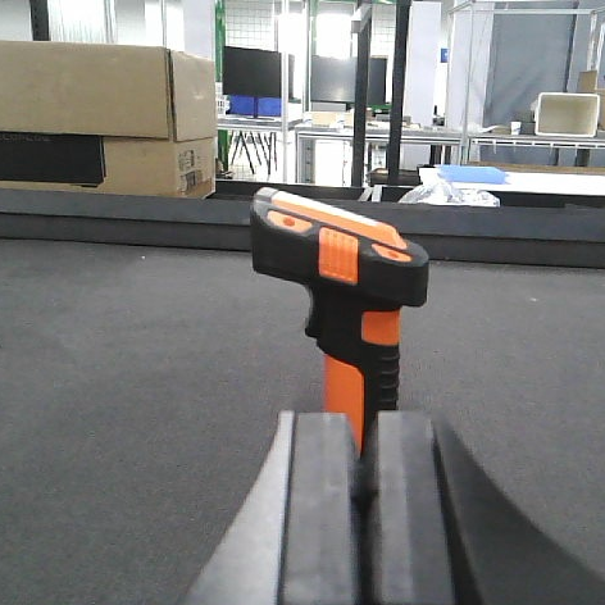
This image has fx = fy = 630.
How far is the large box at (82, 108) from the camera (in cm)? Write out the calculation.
Physical size ~ 21.9 cm
Edge pixels: (79, 190), (86, 44)
Apparent size = sqrt((86 - 79)**2 + (190 - 44)**2) = 146 px
Depth = focal length * physical size / apparent size = 630 * 21.9 / 146 = 94.5 cm
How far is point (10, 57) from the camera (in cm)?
93.8
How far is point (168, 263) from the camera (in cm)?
90.3
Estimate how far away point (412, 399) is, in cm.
52.8
